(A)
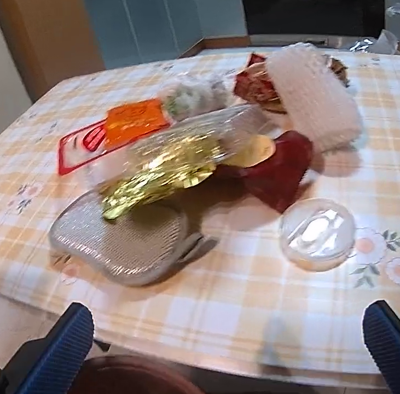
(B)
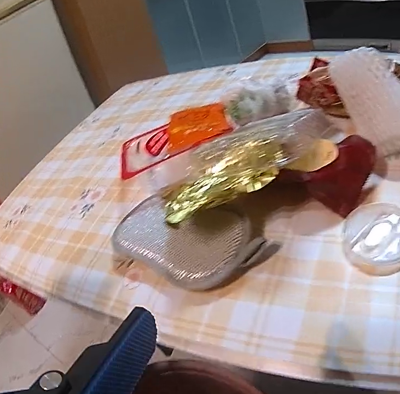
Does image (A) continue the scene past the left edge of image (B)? no
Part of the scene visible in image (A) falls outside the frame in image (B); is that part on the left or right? right
